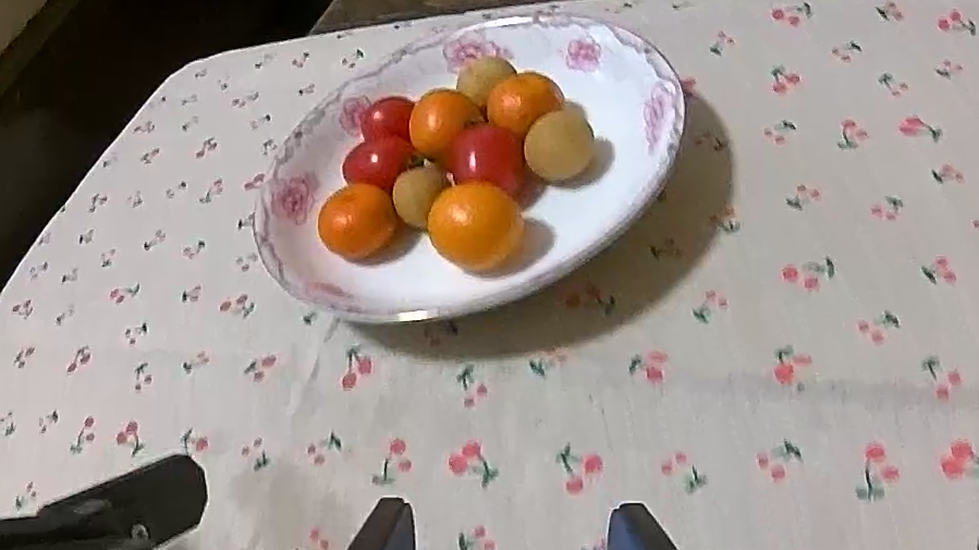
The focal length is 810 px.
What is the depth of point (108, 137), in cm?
58.0
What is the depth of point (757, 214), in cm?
30.3
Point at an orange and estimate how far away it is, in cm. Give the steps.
Location: (474, 221)
Edge pixels: (441, 192), (507, 257)
Apparent size = √((507 − 441)² + (257 − 192)²) = 93 px
True size ≈ 3.5 cm
Depth = focal length × true size / apparent size = 810 × 3.5 / 93 = 30.5 cm
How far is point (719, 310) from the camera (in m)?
0.282
